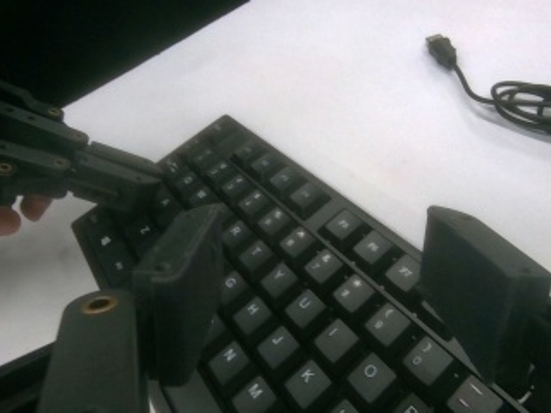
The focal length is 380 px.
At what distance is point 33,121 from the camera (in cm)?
20.1

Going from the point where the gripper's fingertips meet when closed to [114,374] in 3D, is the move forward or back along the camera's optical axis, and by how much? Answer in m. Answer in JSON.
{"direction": "back", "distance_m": 0.060}

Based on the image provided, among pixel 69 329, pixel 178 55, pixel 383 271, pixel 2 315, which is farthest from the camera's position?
pixel 178 55

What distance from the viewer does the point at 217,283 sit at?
94 mm

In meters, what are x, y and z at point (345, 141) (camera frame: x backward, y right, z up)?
(-0.250, 0.047, 0.043)

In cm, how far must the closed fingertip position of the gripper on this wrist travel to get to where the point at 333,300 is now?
5.9

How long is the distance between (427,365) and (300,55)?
0.925 ft

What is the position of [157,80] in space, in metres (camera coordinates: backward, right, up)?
(-0.372, -0.116, 0.125)

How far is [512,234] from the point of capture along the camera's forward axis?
0.18m

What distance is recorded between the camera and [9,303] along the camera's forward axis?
23.3 centimetres

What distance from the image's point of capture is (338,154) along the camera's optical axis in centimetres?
24.4

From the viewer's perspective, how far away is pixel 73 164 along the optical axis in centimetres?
19.9

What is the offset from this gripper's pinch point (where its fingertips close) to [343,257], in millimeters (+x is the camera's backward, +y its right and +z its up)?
(-60, 19, -17)

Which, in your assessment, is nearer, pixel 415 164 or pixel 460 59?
pixel 415 164

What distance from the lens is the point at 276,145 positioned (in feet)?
0.87

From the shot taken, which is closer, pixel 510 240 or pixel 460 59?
pixel 510 240

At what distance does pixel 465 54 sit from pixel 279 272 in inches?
9.08

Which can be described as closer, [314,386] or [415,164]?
[314,386]

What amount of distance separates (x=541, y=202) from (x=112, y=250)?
231 millimetres

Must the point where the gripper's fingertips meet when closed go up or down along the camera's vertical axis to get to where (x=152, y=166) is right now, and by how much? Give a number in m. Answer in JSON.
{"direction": "up", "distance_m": 0.031}

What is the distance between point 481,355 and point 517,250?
0.02 m

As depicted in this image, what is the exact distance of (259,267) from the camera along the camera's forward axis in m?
0.18

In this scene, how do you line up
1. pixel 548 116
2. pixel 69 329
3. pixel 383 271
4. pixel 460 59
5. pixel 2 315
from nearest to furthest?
1. pixel 69 329
2. pixel 383 271
3. pixel 548 116
4. pixel 2 315
5. pixel 460 59

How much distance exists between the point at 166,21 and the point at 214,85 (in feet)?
0.58

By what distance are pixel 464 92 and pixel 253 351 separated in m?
0.22

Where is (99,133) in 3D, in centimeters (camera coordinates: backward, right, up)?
(-33.5, -15.6, 6.5)

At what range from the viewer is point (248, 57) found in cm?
35.6
